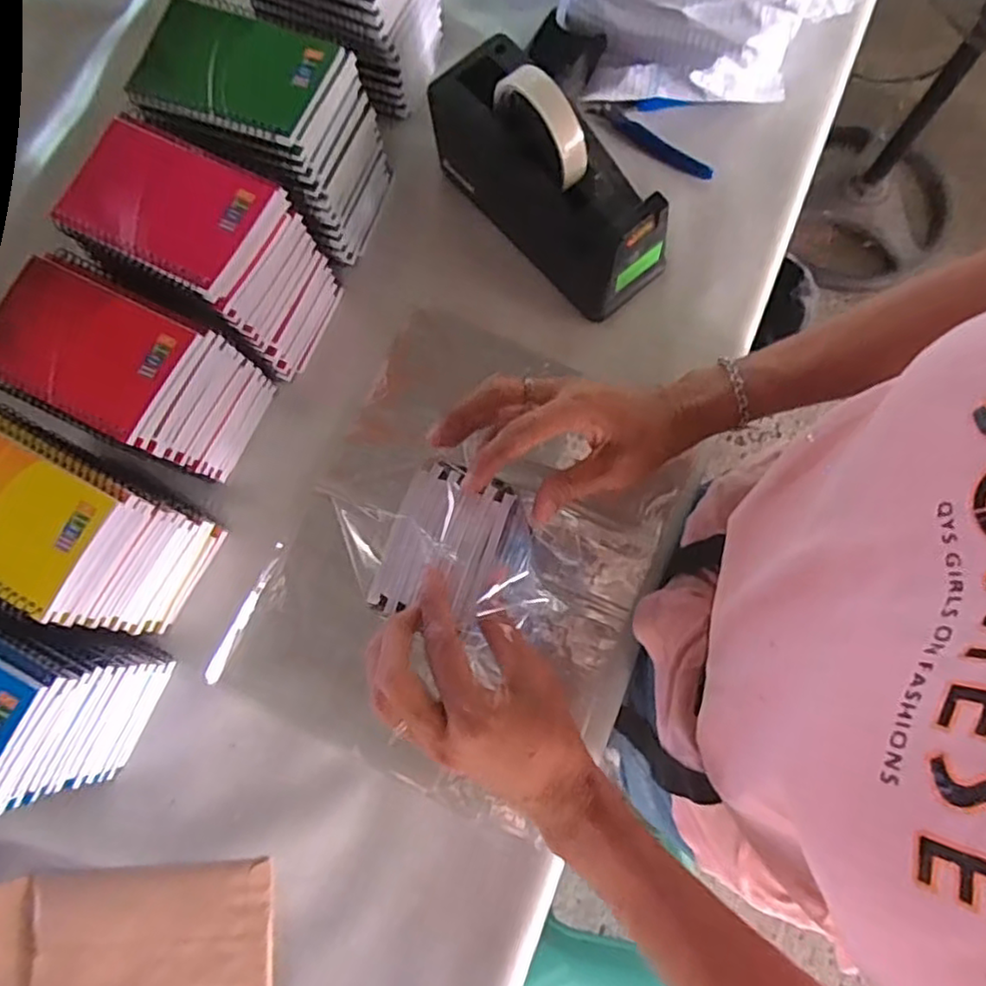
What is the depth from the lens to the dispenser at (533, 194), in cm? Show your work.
Opposite edges: (444, 70), (645, 287)
Physical size across the view ≈ 22.1 cm
Size in pixels = √((645 − 444)² + (287 − 70)²) = 296 px
Focal length ≈ 660 px
Depth = focal length × physical size / size in pixels = 660 × 22.1 / 296 = 49.3 cm
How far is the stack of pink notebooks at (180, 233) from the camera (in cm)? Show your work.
Opposite edges: (89, 154), (331, 319)
Physical size across the view ≈ 21.7 cm
Size in pixels = √((331 − 89)² + (319 − 154)²) = 293 px
Depth = focal length × physical size / size in pixels = 660 × 21.7 / 293 = 48.9 cm
